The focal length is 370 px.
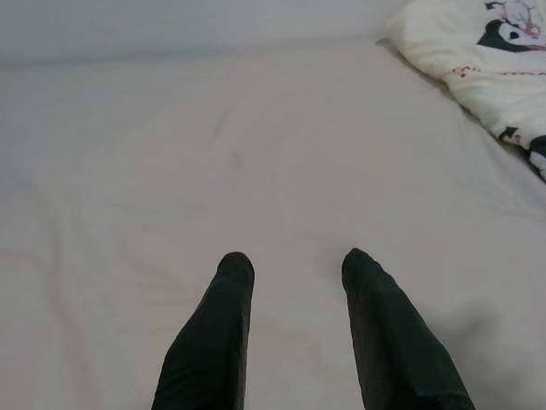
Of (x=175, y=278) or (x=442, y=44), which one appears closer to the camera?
(x=175, y=278)

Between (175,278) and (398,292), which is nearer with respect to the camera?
(398,292)

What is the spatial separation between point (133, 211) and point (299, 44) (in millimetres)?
565

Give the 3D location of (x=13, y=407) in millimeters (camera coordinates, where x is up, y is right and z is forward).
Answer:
(-176, -226, 317)

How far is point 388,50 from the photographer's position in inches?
31.48

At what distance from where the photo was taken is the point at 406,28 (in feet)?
2.49

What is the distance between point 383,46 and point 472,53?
7.73 inches

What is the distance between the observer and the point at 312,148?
565 millimetres

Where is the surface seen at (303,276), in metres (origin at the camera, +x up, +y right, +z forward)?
(-0.079, 0.034, 0.410)

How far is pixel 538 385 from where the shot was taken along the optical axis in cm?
33.3

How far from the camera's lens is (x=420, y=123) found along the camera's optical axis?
614mm

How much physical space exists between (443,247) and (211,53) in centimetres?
62.4

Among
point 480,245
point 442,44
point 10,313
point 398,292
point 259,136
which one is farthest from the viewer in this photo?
point 442,44

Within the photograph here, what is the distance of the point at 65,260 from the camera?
0.42 m

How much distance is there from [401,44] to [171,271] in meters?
0.66

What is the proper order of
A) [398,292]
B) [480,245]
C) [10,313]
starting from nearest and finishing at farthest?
[398,292]
[10,313]
[480,245]

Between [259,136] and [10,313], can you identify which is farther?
[259,136]

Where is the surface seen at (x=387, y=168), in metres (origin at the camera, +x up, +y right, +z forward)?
(0.053, 0.166, 0.535)

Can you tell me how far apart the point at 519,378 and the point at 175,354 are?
383mm

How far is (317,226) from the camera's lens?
45.9 cm

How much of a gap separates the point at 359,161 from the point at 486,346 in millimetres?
285

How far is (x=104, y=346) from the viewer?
35.5cm

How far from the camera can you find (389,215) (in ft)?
1.55
